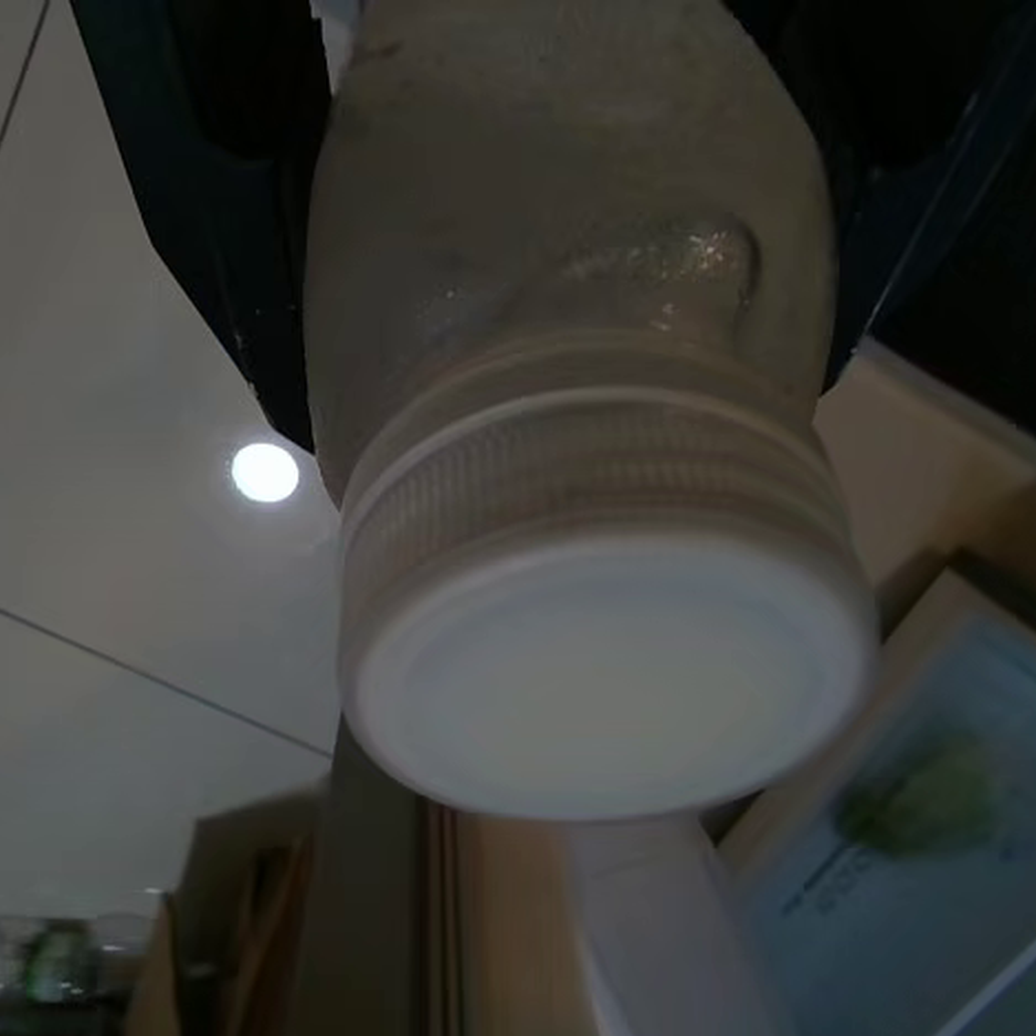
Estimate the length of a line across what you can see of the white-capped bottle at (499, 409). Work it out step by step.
Real span ≈ 4.0 cm
Endpoints: (314, 429), (822, 376)
Apparent span = √((822 - 314)² + (429 - 376)²) = 511 px
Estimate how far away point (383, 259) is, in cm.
6.4
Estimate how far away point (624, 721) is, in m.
0.066
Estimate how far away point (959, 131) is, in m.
0.063
